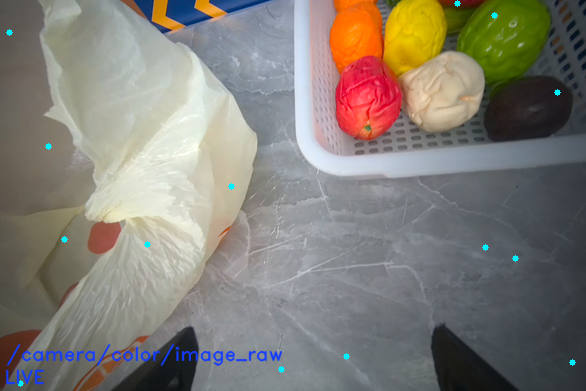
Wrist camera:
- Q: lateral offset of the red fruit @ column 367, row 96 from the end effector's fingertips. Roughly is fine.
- Right by 5 cm.
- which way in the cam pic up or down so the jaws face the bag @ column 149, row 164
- Up.
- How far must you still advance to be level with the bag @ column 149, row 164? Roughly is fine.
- Approx. 11 cm.
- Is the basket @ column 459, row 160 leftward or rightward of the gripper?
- Right.
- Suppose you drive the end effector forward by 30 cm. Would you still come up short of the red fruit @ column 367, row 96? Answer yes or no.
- No.
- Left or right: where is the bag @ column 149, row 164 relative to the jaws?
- Left.
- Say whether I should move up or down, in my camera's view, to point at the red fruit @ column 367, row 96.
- Up.
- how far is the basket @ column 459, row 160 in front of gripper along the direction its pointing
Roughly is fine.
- Approx. 9 cm.
